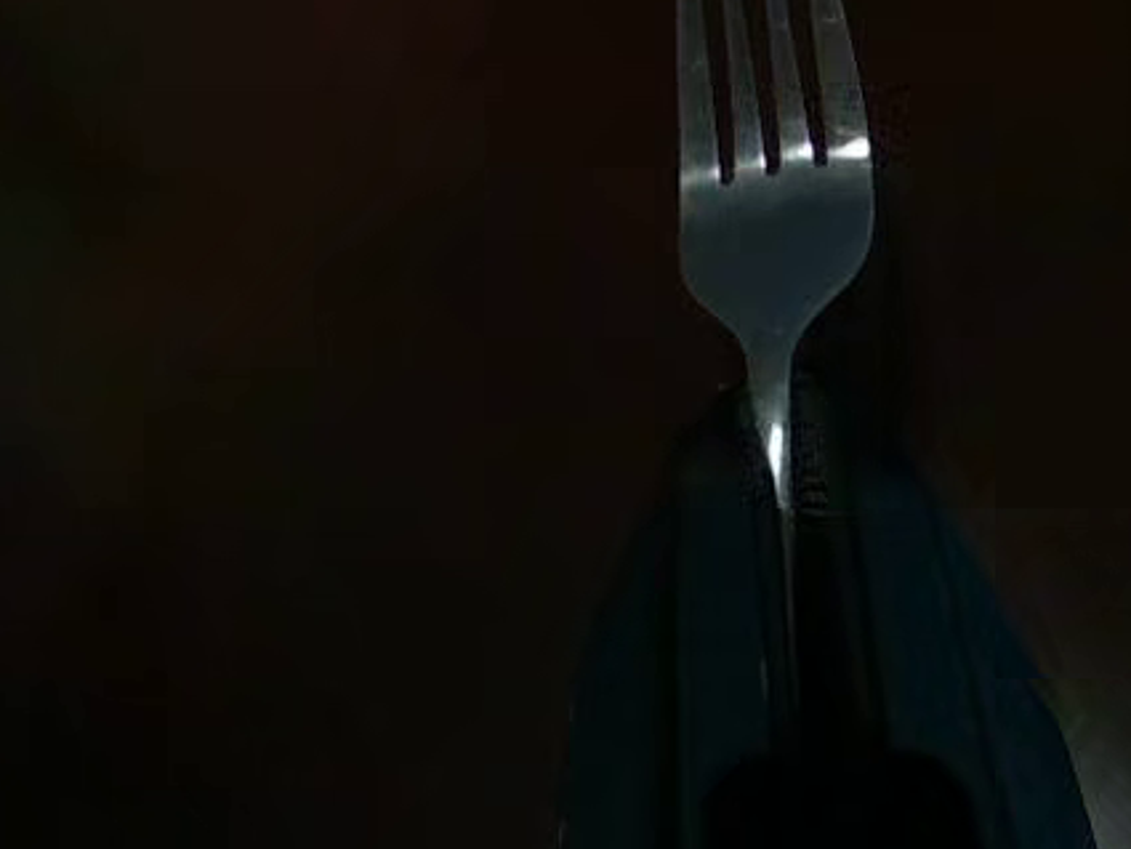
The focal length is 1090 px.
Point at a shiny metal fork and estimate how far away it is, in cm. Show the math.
Pixel: (775, 230)
Endpoints: (682, 206), (871, 203)
Apparent size = √((871 - 682)² + (206 - 203)²) = 189 px
Physical size ≈ 2.0 cm
Distance from the camera = focal length × physical size / apparent size = 1090 × 2.0 / 189 = 11.5 cm
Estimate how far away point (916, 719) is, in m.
0.068
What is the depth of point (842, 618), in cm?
7.4
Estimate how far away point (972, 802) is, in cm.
6.8
